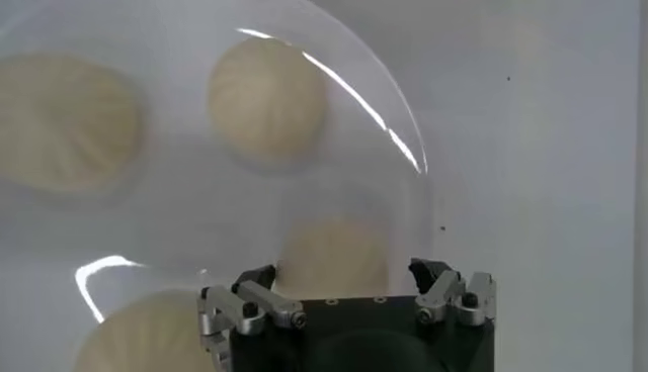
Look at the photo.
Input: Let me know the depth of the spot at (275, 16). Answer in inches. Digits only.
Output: 9.3
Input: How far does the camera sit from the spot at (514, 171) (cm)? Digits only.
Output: 29.8
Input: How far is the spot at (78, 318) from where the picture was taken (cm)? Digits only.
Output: 20.8
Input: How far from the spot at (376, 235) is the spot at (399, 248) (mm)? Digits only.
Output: 22
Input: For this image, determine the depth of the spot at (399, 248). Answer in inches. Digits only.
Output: 10.3
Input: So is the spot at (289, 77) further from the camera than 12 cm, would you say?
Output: yes
